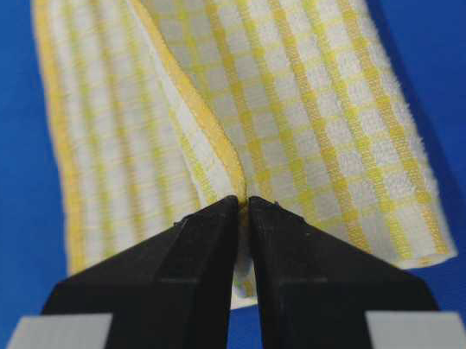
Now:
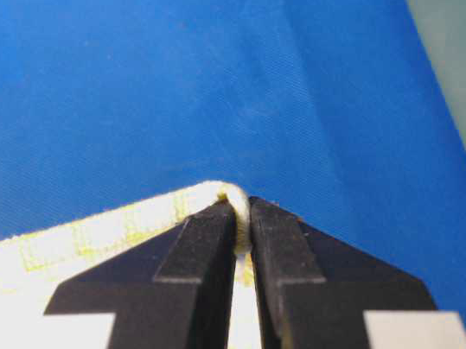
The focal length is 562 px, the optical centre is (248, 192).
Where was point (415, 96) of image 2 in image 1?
out of view
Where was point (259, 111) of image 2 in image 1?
out of view
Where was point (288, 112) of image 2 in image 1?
out of view
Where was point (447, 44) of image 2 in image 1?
out of view
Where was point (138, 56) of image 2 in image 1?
out of view
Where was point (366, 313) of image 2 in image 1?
on the gripper
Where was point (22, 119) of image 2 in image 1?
out of view
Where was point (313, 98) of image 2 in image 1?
out of view
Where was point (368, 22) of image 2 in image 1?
out of view
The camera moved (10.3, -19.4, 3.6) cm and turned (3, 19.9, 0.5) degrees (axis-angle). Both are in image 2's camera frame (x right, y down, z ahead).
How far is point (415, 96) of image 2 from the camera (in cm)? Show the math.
Same point in image 1: out of view, so can't triangulate
Depth ~ 31.1 cm
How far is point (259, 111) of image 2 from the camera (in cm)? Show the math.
Same point in image 1: out of view, so can't triangulate
Depth ~ 29.3 cm
